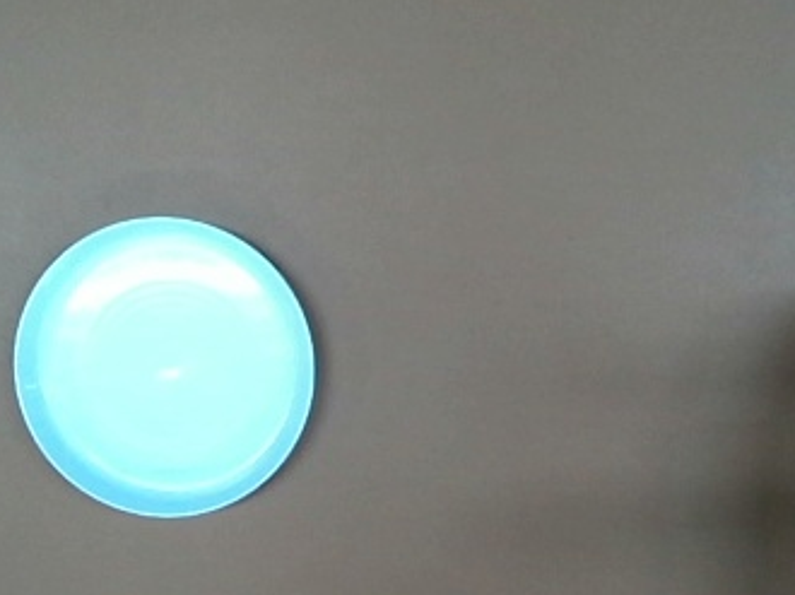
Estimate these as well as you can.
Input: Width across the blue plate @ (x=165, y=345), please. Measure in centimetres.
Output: 19 centimetres
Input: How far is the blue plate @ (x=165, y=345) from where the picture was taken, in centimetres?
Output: 59 centimetres from the camera.
